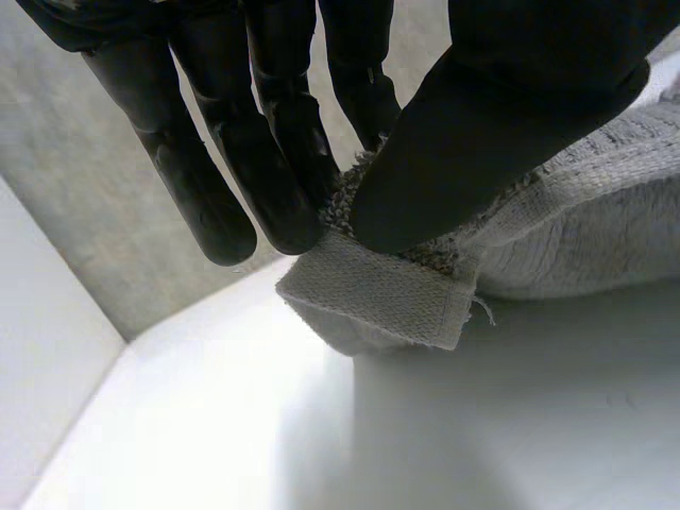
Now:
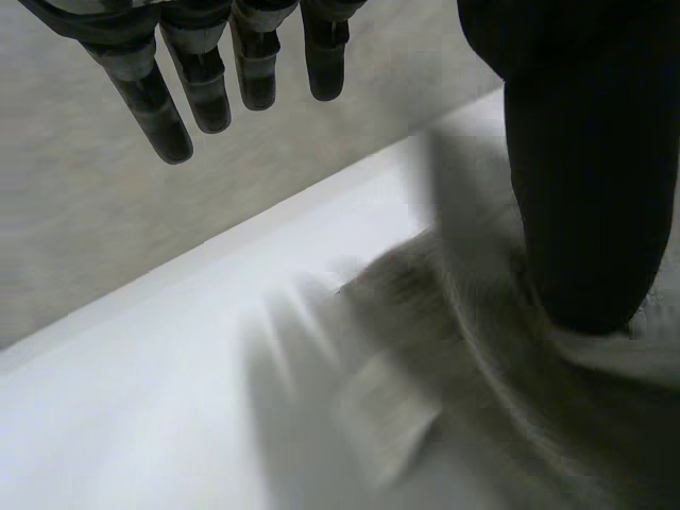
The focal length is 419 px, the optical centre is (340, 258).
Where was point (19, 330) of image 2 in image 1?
[166, 310]
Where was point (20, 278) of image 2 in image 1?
[170, 265]
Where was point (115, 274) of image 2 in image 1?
[246, 263]
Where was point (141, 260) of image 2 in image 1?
[269, 251]
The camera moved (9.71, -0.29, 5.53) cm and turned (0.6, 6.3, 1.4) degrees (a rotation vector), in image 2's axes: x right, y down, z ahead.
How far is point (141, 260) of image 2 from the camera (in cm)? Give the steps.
In image 1: (269, 251)
Lens distortion: small
With the camera's turn undone = (269, 251) rotated by (-0.6, -6.3, -1.4) degrees = (220, 258)
Shift in x = 220 - 141 = 79 px
Pixels from centre = 220 - 340 = -120 px
Depth = (focal length * move right - pixels from centre * move ahead) / shift = (419 * 9.71 - (-120) * 5.53) / 79 = (4068.49 - (-663.6)) / 79 = 4732.09 / 79 = 59.9 cm
